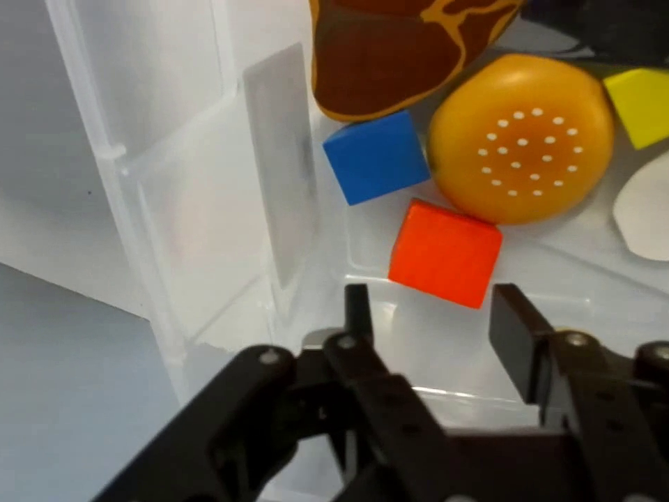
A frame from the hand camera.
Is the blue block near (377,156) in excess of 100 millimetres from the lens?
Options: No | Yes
Yes
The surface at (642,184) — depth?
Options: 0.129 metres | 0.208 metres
0.208 metres
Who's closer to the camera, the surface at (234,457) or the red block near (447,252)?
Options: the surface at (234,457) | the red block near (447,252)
the surface at (234,457)
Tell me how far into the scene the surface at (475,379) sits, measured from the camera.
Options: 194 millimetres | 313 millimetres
313 millimetres
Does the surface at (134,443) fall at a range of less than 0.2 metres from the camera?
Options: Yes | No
No
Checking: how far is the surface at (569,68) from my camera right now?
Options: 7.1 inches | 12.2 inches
7.1 inches
